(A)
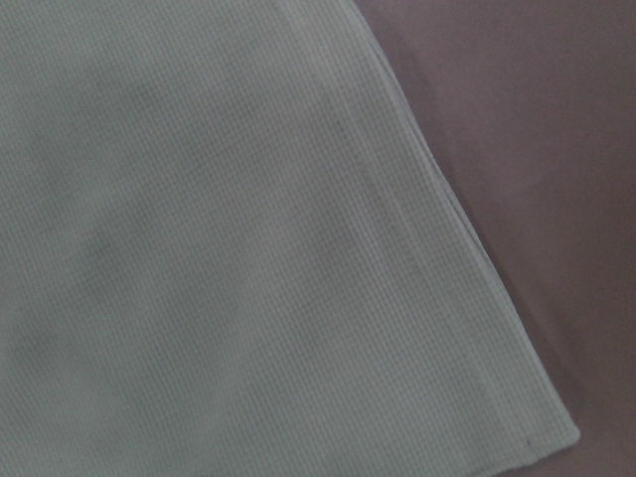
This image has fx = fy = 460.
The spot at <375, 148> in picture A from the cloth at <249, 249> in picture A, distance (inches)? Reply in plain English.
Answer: That's roughly 2.3 inches.
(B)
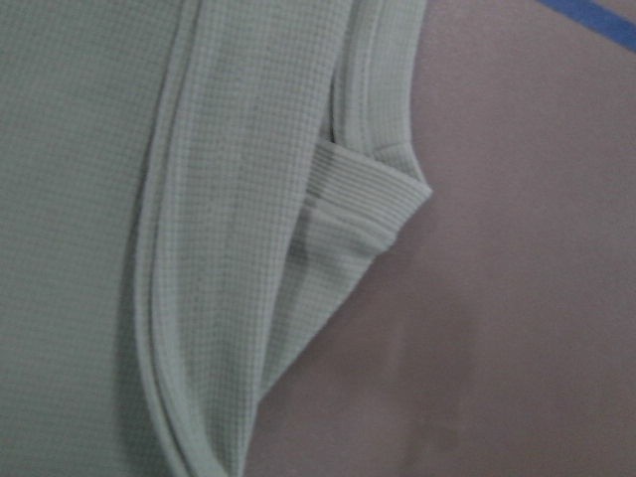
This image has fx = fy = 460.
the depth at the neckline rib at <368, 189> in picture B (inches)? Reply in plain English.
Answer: 5.7 inches.
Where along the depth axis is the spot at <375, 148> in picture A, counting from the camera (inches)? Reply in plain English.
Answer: Depth: 6.5 inches.
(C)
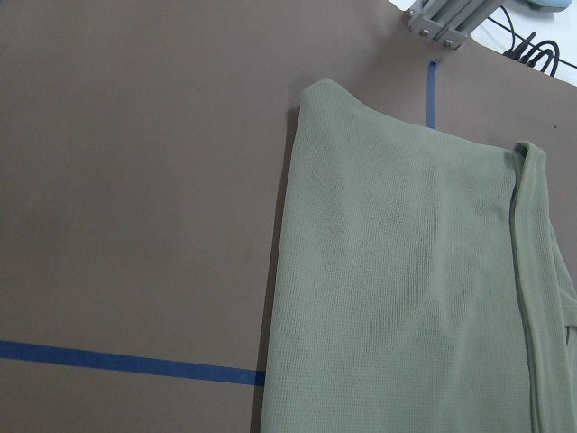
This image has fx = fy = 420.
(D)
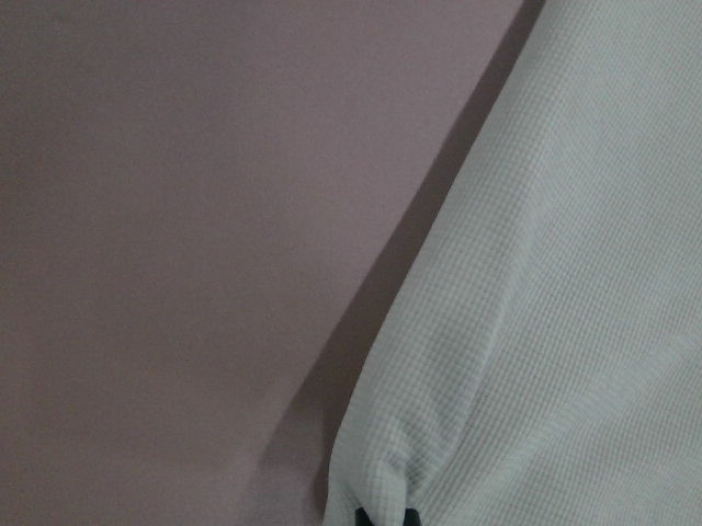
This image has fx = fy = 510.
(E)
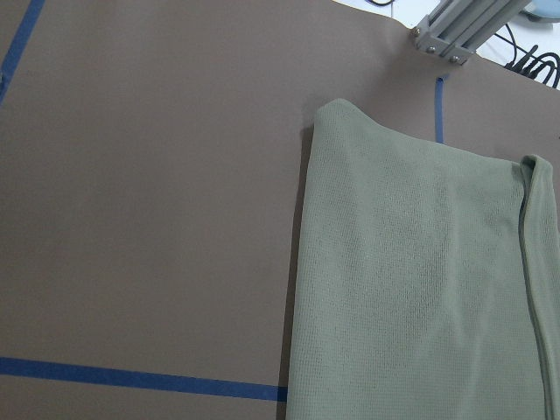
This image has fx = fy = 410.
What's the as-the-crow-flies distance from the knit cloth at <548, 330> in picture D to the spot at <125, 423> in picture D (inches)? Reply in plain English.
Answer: Just about 5.5 inches.
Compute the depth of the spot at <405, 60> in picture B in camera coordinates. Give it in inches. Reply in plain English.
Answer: Its depth is about 5.9 inches.
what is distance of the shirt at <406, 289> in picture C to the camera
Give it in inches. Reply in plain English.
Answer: Estimated at 14.3 inches.
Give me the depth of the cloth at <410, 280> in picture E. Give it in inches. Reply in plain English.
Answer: Estimated at 14.4 inches.
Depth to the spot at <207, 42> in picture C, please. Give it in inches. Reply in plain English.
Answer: Roughly 14.6 inches.
